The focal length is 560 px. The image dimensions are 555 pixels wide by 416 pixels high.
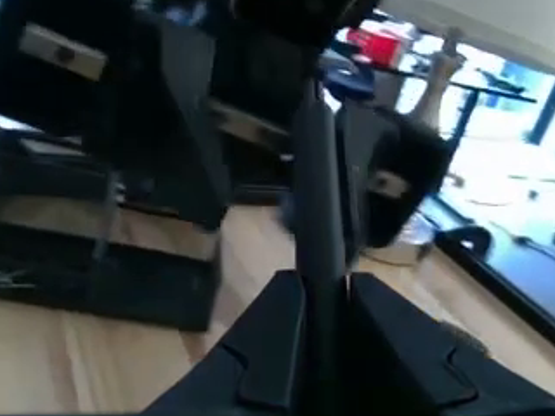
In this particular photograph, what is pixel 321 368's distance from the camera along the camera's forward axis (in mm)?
95

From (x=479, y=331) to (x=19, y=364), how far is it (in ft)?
1.464

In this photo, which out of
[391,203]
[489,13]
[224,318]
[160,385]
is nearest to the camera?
[391,203]

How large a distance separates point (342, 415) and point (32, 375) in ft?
1.142

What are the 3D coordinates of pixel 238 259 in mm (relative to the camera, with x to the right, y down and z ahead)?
(-41, 54, 593)

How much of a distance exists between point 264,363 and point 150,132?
0.131m

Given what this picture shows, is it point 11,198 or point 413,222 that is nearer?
point 11,198

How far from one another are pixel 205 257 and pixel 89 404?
22.1cm

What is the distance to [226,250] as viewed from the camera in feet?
1.984

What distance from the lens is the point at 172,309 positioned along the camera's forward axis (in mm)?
479

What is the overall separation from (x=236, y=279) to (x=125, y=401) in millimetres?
195

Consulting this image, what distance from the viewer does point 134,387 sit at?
0.398m

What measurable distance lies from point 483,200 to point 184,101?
3907 millimetres

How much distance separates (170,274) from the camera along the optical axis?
0.523 metres

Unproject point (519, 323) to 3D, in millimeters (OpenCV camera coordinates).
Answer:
(274, 130, 637)

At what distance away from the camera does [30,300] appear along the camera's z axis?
443mm

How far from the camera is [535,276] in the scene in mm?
2923

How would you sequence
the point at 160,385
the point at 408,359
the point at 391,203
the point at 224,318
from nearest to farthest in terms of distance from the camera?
1. the point at 408,359
2. the point at 391,203
3. the point at 160,385
4. the point at 224,318

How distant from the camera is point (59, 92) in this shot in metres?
0.189

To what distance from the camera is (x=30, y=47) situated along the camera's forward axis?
7.09 inches

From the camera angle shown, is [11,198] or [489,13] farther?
[489,13]

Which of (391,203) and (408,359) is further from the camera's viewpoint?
(391,203)

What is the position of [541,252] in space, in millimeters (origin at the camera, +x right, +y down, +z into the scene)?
(1542, 258, 3282)
